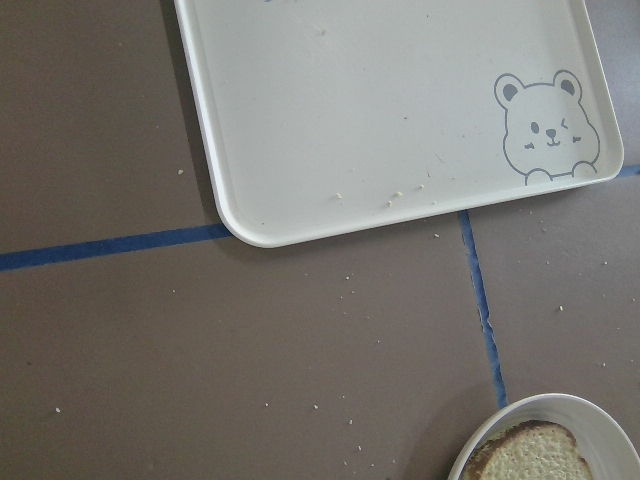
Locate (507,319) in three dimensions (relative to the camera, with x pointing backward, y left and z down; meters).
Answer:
(-0.381, -0.153, 0.063)

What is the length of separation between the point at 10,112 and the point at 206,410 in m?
0.22

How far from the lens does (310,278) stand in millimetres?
330

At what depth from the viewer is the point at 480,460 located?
0.33m

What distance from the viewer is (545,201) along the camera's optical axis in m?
0.41

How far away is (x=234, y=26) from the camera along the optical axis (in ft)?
1.09

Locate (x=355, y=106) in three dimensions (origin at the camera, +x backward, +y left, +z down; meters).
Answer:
(-0.358, -0.027, -0.105)

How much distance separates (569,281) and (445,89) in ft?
0.65

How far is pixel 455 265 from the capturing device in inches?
14.61

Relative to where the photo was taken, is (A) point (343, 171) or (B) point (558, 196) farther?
(B) point (558, 196)

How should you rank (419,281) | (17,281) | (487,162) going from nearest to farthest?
1. (17,281)
2. (419,281)
3. (487,162)

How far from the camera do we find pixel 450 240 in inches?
14.66

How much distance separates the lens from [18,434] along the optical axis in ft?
0.85

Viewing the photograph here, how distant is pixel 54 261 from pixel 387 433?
0.816 ft

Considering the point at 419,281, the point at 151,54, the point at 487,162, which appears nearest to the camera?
the point at 151,54

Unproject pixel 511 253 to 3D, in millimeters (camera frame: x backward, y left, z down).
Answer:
(-391, -160, 9)

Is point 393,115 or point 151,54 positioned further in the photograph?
point 393,115

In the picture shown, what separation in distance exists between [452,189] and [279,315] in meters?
0.17

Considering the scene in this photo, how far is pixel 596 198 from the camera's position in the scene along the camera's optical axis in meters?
0.43

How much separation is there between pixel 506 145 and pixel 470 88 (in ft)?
0.19

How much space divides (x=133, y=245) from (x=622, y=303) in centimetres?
42.1

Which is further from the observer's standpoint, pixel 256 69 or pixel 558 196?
pixel 558 196

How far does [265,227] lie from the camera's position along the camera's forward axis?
0.32m
